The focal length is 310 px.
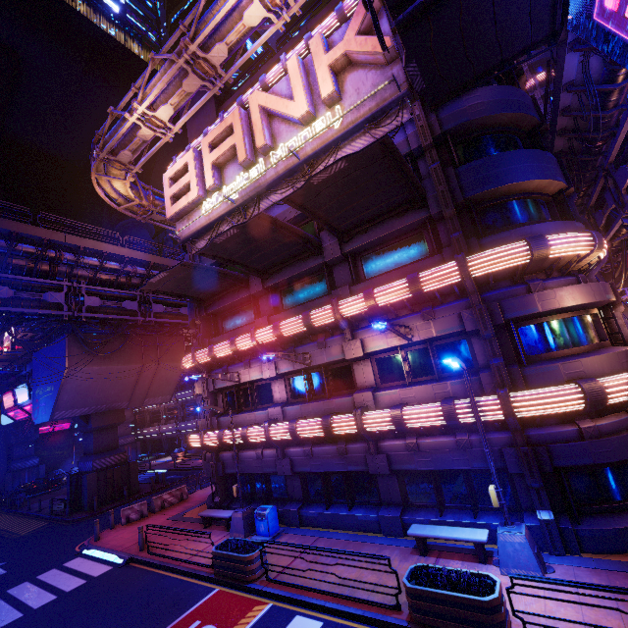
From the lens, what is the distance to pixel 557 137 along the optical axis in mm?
14664

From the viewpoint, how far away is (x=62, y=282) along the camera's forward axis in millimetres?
22000

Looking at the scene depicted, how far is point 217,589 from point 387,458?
7634mm

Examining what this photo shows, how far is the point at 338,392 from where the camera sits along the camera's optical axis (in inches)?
576

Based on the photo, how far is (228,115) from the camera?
1886 cm

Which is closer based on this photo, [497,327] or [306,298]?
[497,327]

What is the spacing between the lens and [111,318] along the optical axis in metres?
24.8

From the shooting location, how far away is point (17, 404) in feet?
95.8

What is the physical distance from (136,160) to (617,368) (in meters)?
85.8

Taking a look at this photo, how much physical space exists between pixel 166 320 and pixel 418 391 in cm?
2320

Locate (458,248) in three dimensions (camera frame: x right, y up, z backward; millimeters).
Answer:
(5283, 2382, -11461)

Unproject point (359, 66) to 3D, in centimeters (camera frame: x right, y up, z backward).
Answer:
(197, 1072, -1359)

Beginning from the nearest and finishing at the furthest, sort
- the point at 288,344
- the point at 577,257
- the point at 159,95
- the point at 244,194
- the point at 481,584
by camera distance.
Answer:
the point at 481,584, the point at 577,257, the point at 288,344, the point at 244,194, the point at 159,95

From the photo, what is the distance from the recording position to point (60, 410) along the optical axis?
81.9 feet

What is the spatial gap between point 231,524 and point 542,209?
1923 cm

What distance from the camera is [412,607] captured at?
25.6 ft

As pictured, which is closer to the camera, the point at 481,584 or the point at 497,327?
the point at 481,584

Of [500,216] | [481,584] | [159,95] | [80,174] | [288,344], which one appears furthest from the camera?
[80,174]

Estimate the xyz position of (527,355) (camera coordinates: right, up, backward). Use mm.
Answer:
(7280, -1423, -10711)

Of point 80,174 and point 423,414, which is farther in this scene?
point 80,174

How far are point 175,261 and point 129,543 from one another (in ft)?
66.9

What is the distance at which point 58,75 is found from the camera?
56094 mm

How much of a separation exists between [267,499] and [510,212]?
56.8ft
